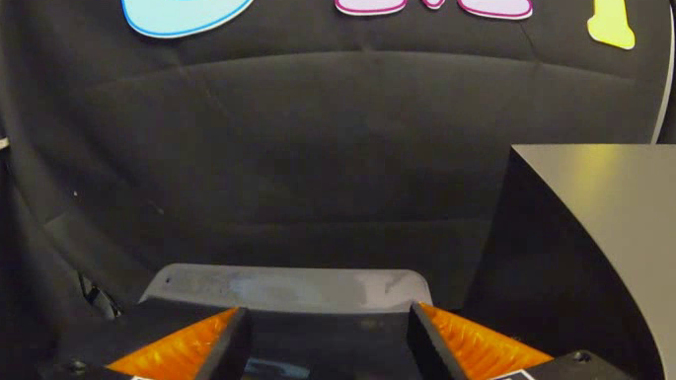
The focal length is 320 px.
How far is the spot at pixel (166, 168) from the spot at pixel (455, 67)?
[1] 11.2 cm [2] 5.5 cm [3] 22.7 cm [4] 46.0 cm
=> 4
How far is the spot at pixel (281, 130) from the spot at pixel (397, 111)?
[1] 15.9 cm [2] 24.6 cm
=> 1
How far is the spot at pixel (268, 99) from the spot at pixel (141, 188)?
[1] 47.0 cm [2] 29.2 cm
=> 2
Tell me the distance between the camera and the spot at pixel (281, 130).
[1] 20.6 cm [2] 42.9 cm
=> 2
